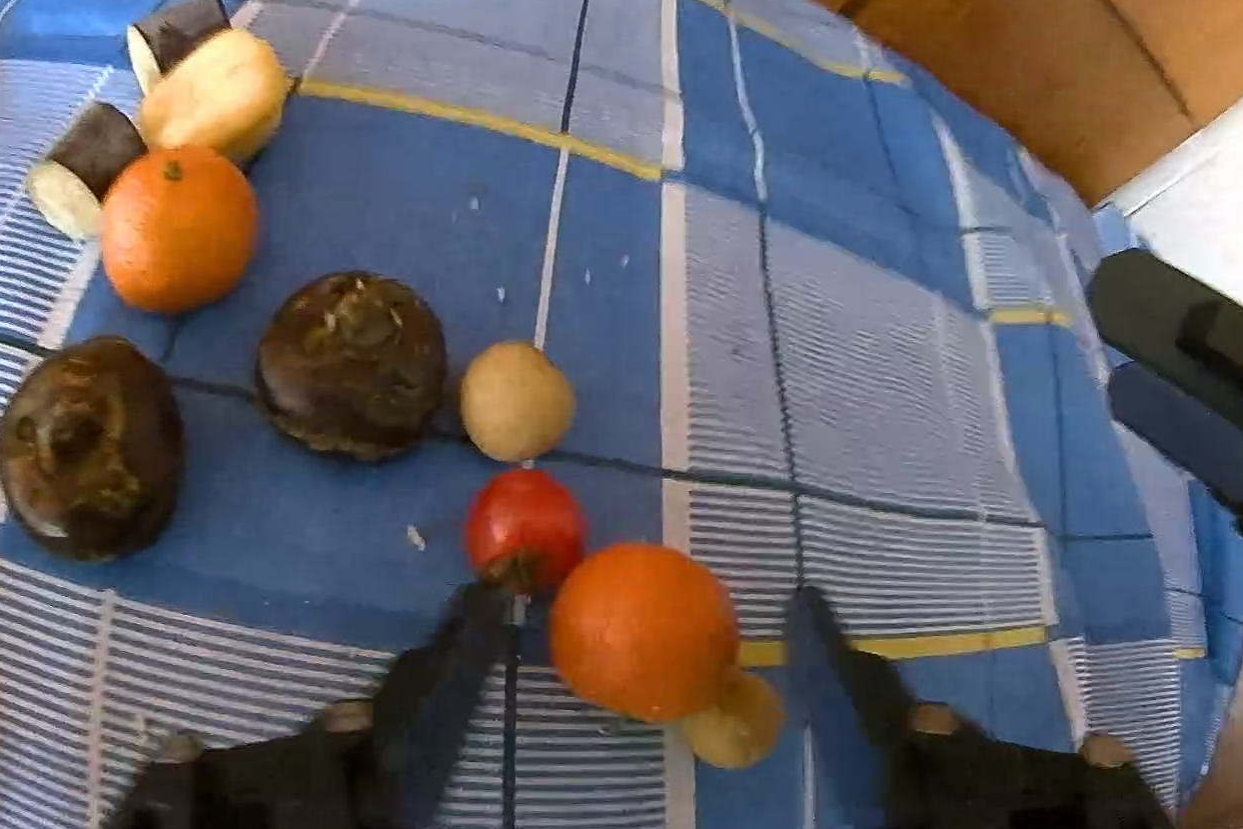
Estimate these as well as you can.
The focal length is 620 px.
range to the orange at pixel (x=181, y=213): 10 cm
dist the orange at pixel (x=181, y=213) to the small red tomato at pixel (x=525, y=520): 10 cm
